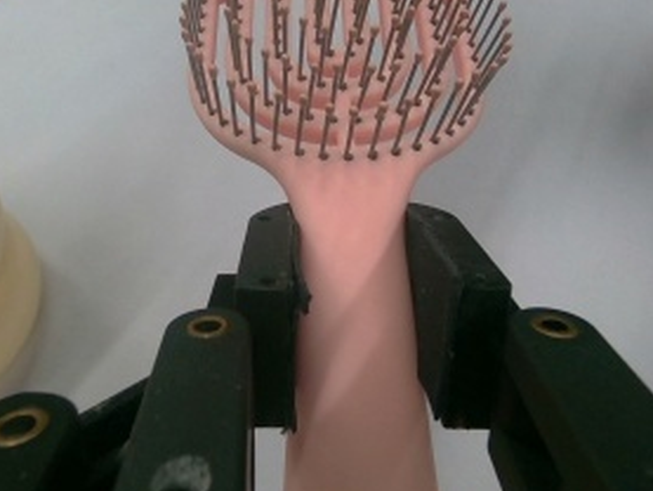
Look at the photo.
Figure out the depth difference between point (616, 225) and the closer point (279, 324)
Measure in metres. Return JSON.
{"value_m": 0.165}

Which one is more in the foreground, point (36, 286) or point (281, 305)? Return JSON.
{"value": "point (281, 305)"}

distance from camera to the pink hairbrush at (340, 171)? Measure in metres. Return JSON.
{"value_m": 0.090}

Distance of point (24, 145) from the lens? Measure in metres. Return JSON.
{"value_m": 0.250}

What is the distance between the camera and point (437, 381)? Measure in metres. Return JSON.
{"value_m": 0.077}

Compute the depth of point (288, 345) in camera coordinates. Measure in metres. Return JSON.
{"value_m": 0.075}

